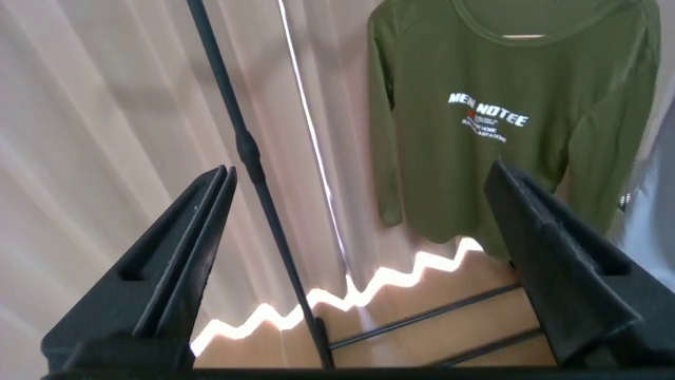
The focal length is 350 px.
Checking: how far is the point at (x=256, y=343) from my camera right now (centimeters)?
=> 119.3 cm
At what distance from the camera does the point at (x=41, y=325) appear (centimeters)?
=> 103.2 cm
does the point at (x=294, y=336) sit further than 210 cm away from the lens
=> No
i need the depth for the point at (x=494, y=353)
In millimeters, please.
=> 1022 mm
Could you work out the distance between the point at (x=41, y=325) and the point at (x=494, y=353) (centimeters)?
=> 137.9 cm
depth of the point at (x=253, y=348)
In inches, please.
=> 46.4 in
